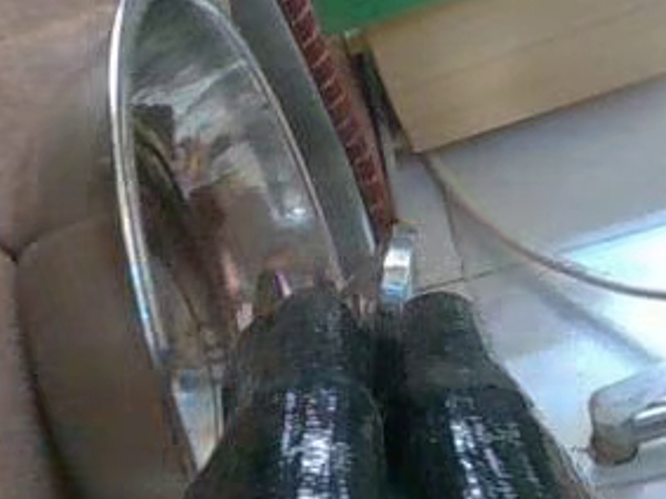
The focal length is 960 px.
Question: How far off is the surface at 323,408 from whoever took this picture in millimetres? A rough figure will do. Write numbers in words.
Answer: Seventy-one millimetres

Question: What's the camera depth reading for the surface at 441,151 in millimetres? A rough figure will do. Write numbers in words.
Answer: Eight hundred forty-two millimetres

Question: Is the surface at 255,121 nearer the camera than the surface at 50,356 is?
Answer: No

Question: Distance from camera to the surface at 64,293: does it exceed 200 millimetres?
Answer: No

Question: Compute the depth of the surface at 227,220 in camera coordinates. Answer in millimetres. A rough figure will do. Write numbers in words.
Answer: Two hundred forty-two millimetres

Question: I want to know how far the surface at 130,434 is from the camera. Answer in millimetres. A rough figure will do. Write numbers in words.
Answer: One hundred thirty-nine millimetres

